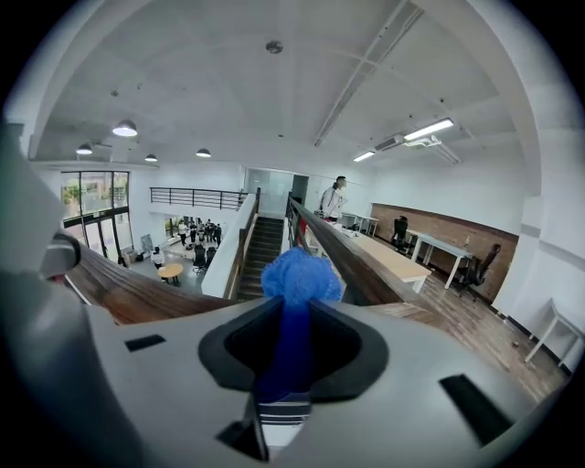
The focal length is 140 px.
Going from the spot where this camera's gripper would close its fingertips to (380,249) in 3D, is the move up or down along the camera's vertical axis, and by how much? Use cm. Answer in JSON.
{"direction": "down", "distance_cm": 14.1}

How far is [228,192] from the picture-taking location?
5.852m

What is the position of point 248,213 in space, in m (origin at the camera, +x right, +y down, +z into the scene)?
(-1.665, -0.643, 4.942)

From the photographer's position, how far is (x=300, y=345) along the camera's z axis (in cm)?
10.0

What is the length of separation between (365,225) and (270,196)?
5291 mm

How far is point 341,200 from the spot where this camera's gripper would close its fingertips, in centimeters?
308.7

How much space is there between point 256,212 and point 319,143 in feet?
13.098

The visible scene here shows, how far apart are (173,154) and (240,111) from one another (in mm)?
4512

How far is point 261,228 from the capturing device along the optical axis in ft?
18.751

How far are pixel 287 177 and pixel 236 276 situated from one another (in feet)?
19.277

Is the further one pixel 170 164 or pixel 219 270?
pixel 170 164

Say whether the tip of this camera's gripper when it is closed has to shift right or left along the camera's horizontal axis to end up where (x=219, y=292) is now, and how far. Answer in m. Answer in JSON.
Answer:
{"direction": "left", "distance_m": 1.760}

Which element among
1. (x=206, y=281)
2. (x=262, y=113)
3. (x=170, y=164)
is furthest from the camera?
(x=170, y=164)

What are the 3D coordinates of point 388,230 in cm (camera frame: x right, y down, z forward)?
(366.8, -0.1, 469.6)

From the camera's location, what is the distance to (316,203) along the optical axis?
6523 millimetres

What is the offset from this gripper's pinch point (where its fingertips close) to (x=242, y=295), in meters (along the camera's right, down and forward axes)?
(-1.543, 1.936, 3.766)

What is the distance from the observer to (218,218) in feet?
20.097

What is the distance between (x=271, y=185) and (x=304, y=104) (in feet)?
16.527

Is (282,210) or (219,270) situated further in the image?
(282,210)

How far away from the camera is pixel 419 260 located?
10.144ft

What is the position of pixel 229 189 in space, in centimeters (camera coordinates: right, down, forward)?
(-304.5, -198.0, 616.5)

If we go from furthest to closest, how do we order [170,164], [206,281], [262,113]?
[170,164] > [262,113] > [206,281]

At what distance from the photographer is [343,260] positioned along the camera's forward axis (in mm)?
317

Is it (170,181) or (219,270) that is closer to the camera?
(219,270)

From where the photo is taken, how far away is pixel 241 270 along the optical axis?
4.383 m

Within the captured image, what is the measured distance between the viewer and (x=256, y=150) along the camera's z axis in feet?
17.767

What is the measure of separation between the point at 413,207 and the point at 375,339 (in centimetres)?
518.6
